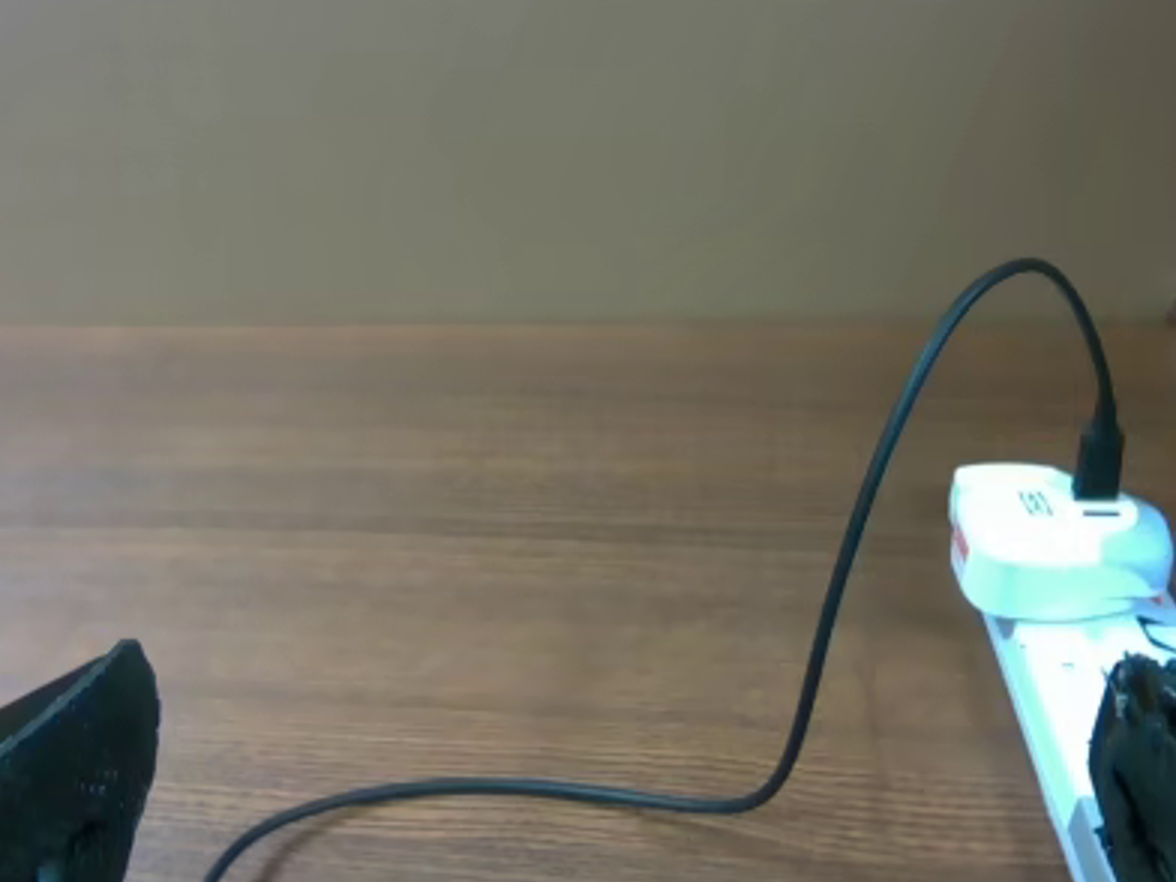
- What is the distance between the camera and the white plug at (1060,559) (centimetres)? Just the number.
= 31.9
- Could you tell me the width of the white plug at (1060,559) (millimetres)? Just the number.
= 70
